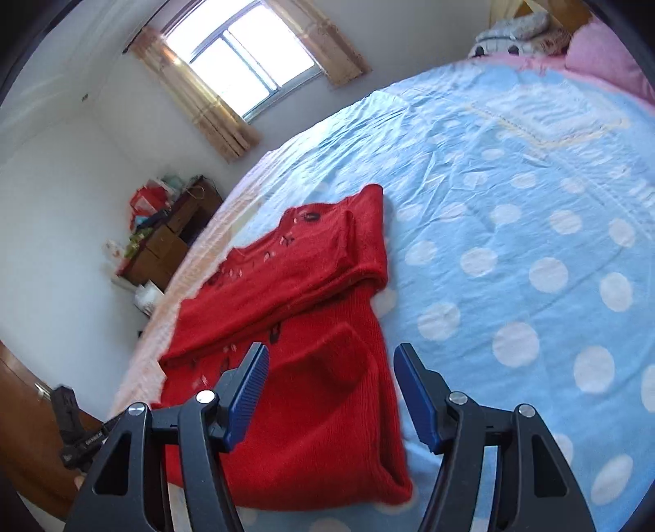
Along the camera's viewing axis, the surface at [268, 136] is 2.01 metres out.
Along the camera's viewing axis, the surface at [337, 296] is 0.22 metres out.
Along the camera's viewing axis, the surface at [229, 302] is 0.33 metres out.
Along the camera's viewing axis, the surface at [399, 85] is 0.90 metres out.
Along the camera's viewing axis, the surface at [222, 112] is 1.73 metres out.
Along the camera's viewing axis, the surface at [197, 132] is 1.93 metres out.
